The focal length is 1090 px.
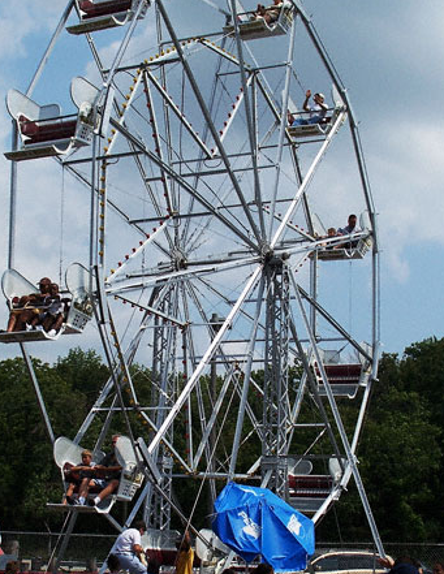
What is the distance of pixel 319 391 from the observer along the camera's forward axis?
26.2 metres

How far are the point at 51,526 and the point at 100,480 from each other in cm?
4164

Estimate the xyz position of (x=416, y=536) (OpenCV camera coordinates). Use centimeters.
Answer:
(863, 1111, 4819)

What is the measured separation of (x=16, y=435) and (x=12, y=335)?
44.8 meters

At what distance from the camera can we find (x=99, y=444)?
21.5m

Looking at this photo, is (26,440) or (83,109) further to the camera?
(26,440)

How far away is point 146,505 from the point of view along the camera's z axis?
23.9 meters

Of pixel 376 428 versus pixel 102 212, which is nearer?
pixel 102 212

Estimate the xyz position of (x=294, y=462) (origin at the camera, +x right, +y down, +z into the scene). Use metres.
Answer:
(1.68, 4.05, 24.95)

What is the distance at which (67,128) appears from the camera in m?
19.9

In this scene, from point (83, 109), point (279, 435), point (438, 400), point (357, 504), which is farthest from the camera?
point (438, 400)

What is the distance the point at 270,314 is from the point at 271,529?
785cm

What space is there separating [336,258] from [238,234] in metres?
4.92

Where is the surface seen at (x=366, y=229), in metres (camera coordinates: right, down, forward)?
(3.65, -1.44, 27.60)

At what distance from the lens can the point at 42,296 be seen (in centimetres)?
1916

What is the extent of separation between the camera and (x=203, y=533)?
64.3 feet

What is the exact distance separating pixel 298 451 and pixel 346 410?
6.58m

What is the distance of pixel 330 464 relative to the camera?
25297 millimetres

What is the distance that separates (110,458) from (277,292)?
6.20 metres

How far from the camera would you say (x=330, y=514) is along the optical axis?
51046 mm

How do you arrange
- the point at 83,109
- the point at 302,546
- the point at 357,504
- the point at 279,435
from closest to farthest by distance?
1. the point at 302,546
2. the point at 83,109
3. the point at 279,435
4. the point at 357,504

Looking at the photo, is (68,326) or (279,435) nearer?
(68,326)

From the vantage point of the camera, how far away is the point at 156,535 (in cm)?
2129
